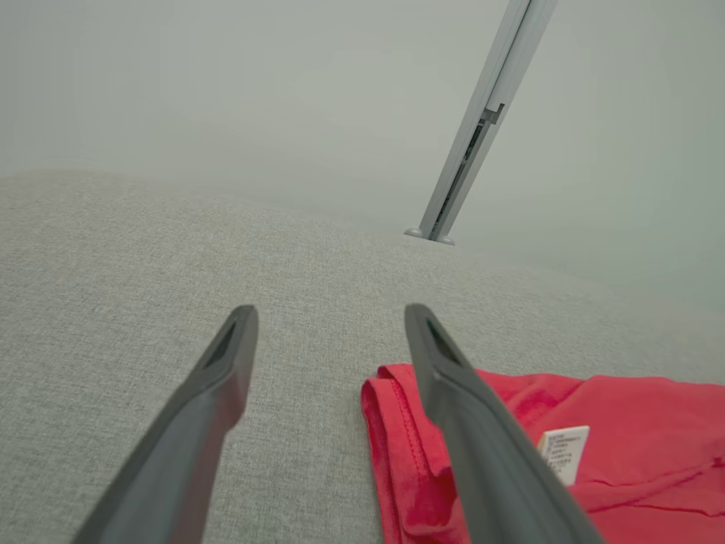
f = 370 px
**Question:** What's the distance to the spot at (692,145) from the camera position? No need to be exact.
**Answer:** Approximately 70 cm.

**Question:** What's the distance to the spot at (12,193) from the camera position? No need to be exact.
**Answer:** Approximately 31 cm.

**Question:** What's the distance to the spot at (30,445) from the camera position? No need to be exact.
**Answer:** Approximately 15 cm.

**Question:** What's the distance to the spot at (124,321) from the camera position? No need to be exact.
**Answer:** Approximately 21 cm.

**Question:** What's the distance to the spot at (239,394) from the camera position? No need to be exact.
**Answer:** Approximately 8 cm.

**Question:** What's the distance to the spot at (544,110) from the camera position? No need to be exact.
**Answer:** Approximately 66 cm.

